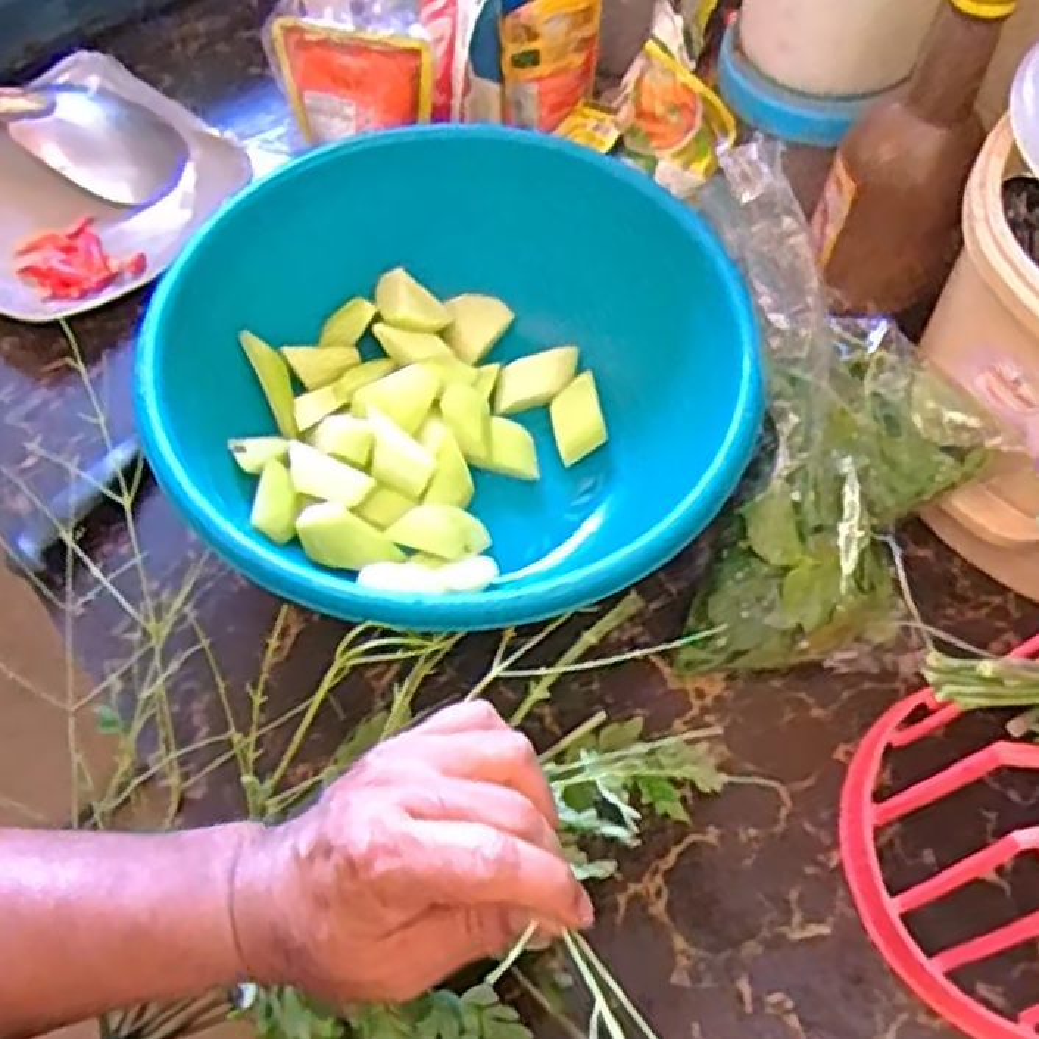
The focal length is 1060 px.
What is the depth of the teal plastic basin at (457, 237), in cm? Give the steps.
Edge pixels: (134, 378), (764, 378)
Actual size ≈ 34.5 cm
Size in pixels = 764 - 134 = 630 px
Depth = focal length * actual size / size in pixels = 1060 * 34.5 / 630 = 58.0 cm
